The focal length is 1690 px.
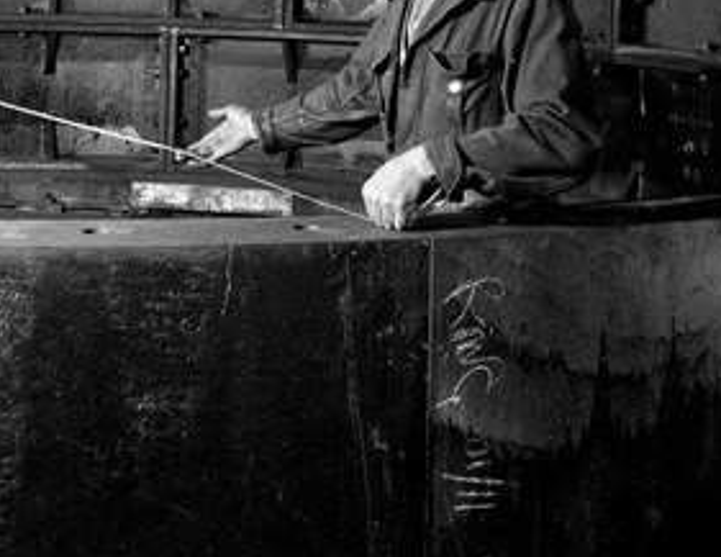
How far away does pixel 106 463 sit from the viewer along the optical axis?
2.61 metres

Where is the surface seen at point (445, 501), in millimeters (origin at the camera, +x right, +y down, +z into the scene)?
(139, 370, 2842)

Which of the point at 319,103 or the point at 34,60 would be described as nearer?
the point at 319,103

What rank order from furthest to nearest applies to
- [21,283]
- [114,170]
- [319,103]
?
[114,170], [319,103], [21,283]

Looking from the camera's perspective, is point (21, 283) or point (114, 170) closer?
point (21, 283)

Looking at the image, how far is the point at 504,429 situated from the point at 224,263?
58 cm

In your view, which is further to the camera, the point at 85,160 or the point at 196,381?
the point at 85,160

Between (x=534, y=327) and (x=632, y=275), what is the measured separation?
0.77ft

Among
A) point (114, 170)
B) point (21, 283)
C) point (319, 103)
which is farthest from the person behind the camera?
point (114, 170)

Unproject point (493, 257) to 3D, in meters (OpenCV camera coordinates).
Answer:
(0.22, -0.03, 2.84)

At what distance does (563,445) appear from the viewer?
2952 millimetres

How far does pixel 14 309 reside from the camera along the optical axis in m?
2.55

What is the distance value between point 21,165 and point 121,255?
7990 millimetres

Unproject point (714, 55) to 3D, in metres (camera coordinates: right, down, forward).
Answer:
(1.57, -0.99, 7.65)

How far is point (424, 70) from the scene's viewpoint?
351cm

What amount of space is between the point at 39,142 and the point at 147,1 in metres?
1.13

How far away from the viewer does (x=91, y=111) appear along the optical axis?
1069 cm

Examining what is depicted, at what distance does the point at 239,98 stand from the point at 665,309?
25.4 ft

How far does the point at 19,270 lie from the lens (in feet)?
8.35

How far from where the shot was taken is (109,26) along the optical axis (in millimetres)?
10462

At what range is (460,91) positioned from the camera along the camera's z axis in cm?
336

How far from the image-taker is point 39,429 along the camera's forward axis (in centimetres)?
257

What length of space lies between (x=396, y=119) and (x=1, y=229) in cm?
117
